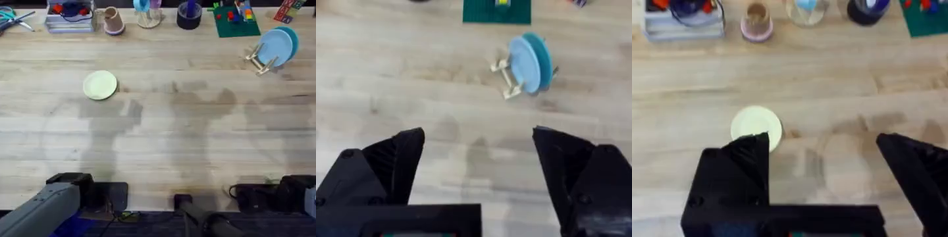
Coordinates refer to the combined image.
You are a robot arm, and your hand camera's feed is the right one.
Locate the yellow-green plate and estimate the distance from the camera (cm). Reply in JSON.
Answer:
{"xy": [756, 123], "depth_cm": 54.6}

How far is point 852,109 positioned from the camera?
595mm

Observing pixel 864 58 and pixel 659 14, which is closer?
pixel 659 14

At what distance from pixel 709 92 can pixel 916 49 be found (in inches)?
21.34

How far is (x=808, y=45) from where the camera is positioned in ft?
2.02

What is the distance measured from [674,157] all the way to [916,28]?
69.2cm

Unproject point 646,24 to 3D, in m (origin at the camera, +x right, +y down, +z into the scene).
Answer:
(-0.330, -0.216, 0.526)

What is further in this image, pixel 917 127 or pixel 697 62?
pixel 917 127

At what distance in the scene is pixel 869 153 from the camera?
576 mm

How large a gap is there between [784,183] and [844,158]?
15.1 centimetres

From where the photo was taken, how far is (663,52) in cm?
55.4

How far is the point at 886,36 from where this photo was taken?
0.66 m

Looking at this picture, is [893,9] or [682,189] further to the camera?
[893,9]

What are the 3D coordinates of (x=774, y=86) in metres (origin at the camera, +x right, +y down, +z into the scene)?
(-0.039, -0.077, 0.577)

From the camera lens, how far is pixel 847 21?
0.65 metres

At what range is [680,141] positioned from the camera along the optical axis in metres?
0.51

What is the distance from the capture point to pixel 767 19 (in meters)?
0.55

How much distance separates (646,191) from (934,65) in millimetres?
757
